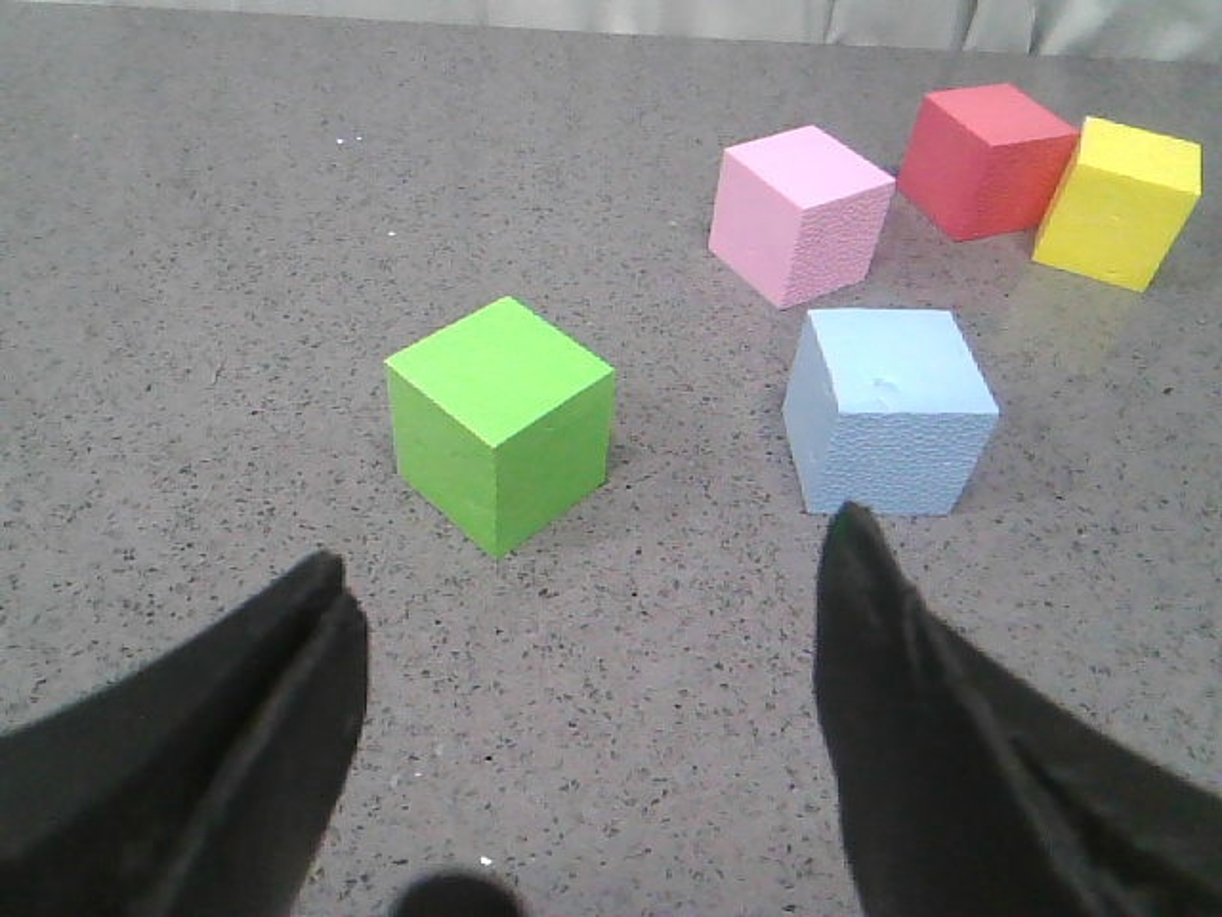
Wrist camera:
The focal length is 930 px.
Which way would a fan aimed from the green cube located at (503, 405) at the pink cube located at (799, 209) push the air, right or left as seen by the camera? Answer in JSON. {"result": "right"}
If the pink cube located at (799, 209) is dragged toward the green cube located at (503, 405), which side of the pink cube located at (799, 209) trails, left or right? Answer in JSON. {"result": "right"}
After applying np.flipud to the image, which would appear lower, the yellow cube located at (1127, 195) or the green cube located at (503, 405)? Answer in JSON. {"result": "the yellow cube"}
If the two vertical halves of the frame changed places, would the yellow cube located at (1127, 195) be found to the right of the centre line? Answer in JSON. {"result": "no"}
